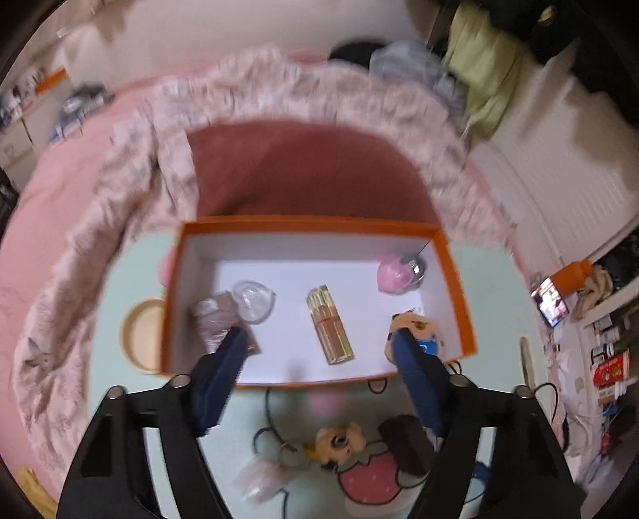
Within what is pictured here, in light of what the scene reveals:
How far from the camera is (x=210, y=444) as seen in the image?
0.15m

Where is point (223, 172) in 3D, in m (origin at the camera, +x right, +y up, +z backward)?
(-0.120, 0.120, -0.279)

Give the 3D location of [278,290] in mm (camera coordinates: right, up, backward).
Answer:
(-38, -22, -234)

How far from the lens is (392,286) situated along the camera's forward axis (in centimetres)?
24.3

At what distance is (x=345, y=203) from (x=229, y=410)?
0.23 metres

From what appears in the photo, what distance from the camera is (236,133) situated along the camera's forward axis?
0.29 meters

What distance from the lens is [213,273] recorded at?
23.0 centimetres

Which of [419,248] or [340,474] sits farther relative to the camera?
[419,248]

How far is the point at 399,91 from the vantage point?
0.71 meters

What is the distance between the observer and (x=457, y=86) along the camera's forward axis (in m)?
0.63

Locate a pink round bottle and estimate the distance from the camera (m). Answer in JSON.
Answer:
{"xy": [395, 276], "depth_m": 0.243}

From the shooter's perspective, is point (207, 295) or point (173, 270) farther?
point (207, 295)

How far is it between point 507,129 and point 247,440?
3.293 feet

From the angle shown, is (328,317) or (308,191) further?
(308,191)

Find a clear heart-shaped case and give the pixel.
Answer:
(255, 300)

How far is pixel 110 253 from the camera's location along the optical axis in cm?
30.2

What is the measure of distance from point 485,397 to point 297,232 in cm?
18.2

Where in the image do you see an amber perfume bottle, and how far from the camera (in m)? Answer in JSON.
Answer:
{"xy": [330, 325], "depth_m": 0.215}

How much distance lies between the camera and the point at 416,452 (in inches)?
5.48

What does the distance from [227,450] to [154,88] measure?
2.844ft
